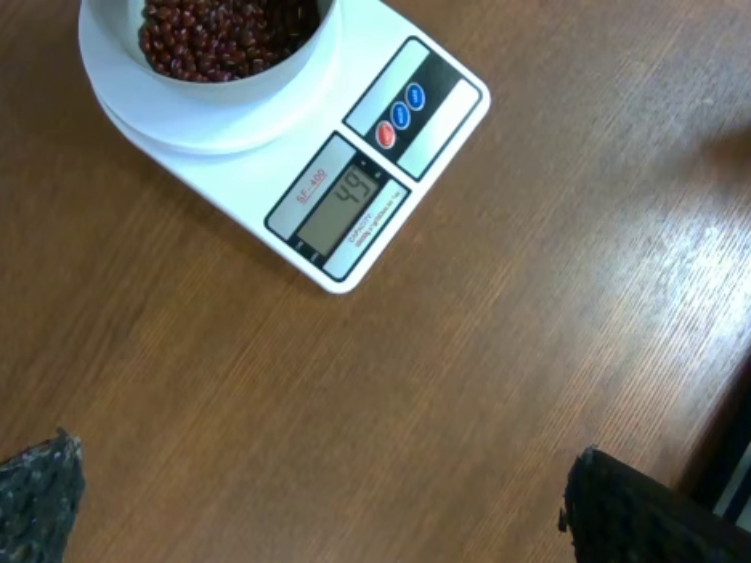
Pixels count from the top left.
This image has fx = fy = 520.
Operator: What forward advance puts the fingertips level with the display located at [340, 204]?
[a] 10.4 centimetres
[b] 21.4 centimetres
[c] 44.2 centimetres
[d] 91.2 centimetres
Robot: [b]
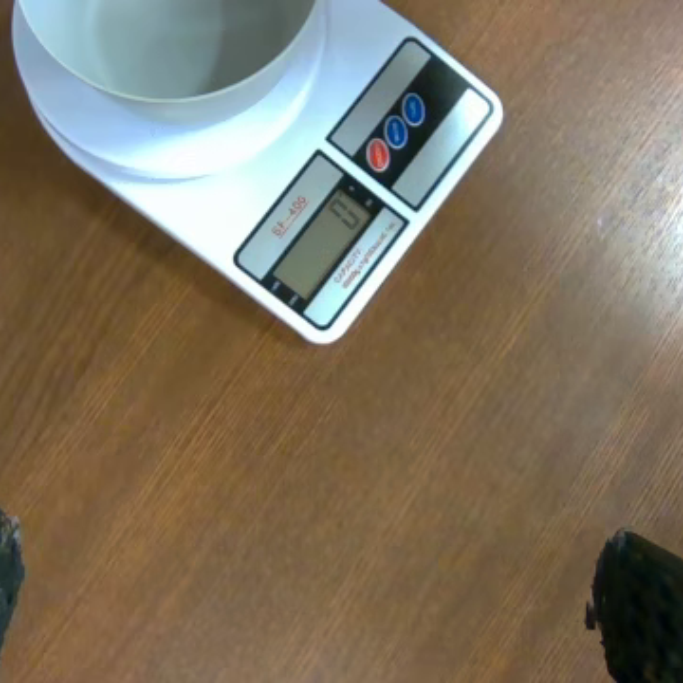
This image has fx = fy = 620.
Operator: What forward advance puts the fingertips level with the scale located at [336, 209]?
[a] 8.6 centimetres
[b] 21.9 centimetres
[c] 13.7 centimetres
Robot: [b]
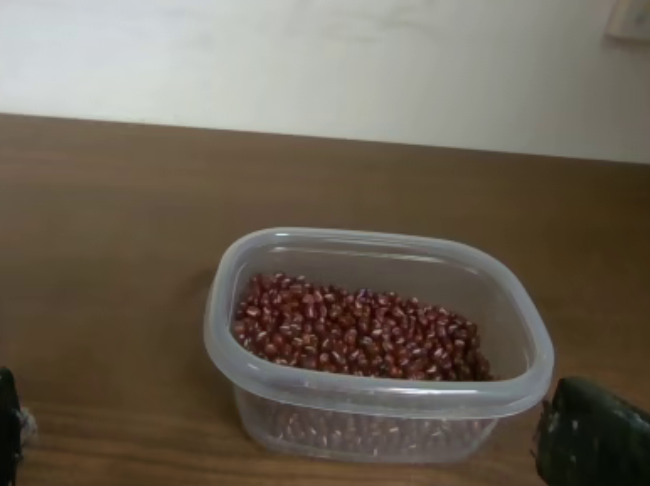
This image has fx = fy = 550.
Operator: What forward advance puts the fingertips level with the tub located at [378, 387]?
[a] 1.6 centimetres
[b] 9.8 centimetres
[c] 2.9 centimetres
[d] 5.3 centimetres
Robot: [b]
